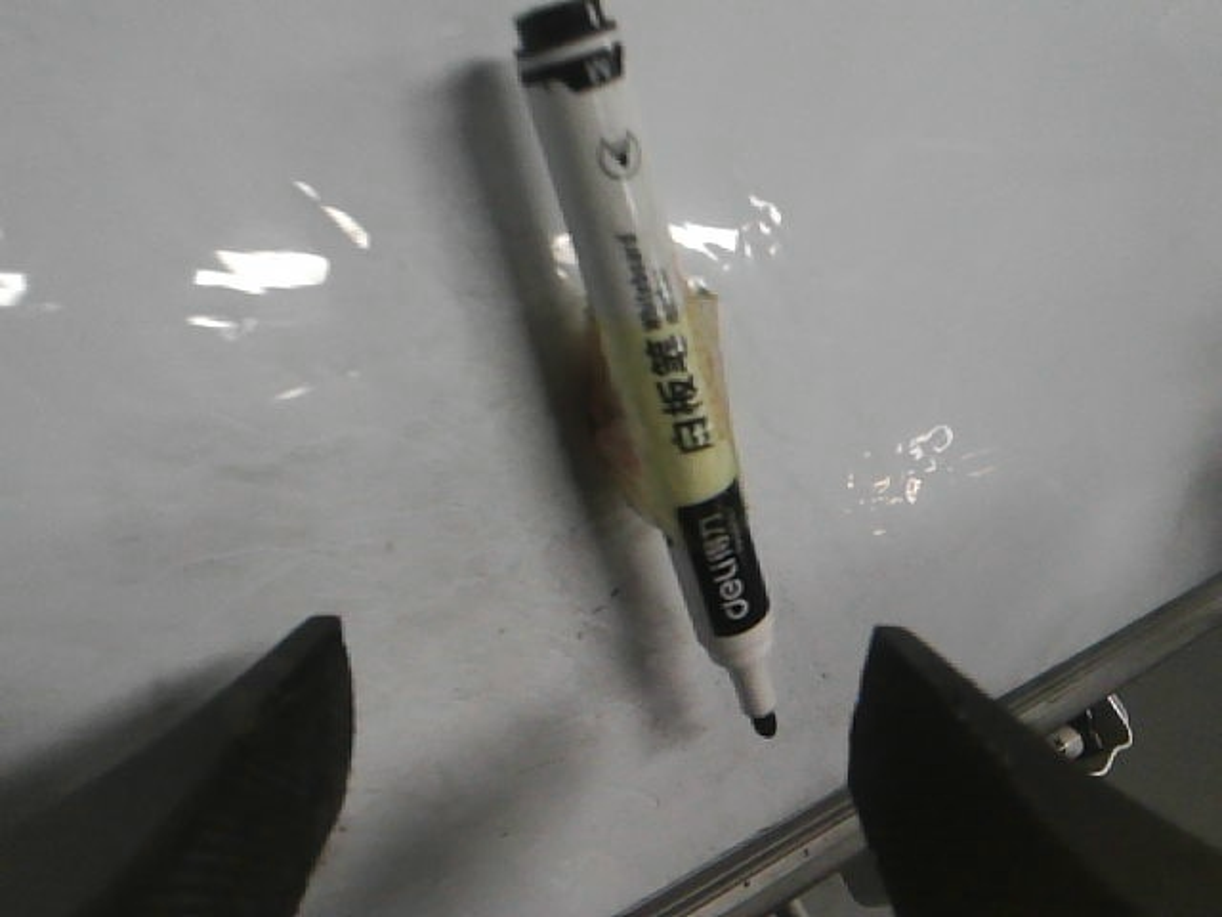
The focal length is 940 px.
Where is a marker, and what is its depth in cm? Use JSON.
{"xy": [569, 56], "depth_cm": 12.9}
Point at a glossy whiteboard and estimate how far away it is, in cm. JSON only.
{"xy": [294, 400], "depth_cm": 14.0}
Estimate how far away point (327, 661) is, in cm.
10.0
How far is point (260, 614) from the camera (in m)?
0.143
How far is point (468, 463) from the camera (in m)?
0.159
